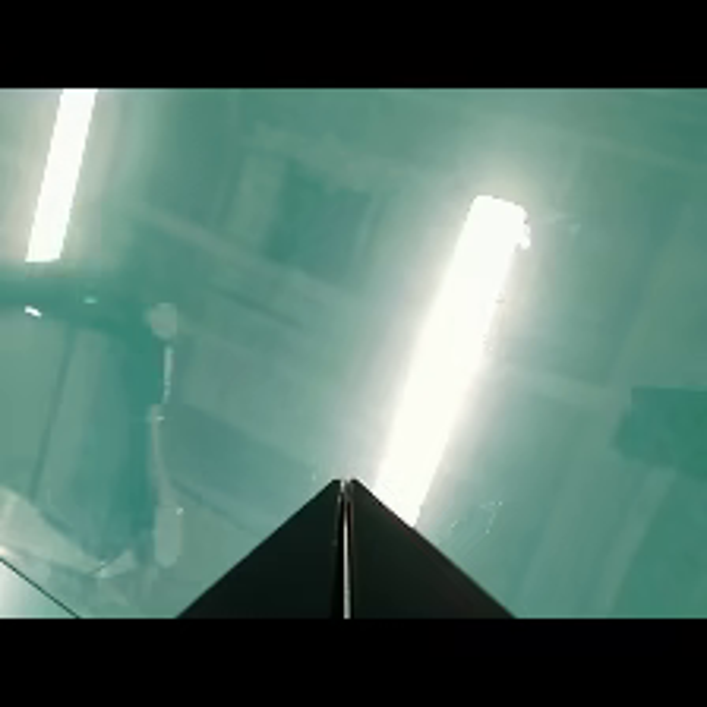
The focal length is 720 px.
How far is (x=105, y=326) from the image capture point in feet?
1.517

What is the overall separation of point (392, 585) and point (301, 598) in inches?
0.57

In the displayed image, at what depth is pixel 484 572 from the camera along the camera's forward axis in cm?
35.8

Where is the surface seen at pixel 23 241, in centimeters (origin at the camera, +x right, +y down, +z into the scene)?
(-19.0, -10.1, 48.5)

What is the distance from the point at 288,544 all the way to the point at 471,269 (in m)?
0.248

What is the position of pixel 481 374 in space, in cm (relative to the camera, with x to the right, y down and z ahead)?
(8.4, -0.9, 34.9)

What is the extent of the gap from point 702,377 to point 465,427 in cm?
10.4

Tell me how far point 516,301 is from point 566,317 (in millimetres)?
24

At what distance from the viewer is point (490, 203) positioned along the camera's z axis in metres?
0.341

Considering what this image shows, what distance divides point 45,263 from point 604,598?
0.387 metres

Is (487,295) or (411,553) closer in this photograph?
(411,553)

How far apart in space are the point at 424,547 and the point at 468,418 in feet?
0.772

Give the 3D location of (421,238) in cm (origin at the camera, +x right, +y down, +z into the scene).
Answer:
(5.7, -7.6, 35.7)

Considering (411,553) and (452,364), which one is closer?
(411,553)

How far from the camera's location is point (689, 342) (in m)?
0.305

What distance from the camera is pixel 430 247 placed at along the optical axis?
0.355m

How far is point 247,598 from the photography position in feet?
0.357

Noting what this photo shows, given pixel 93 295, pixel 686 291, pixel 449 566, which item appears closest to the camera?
pixel 449 566

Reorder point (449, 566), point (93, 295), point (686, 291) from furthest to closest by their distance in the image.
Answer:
point (93, 295) → point (686, 291) → point (449, 566)

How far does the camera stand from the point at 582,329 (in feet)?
1.066

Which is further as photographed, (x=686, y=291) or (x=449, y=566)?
(x=686, y=291)

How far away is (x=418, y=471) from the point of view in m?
0.370

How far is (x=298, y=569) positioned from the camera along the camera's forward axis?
119 millimetres
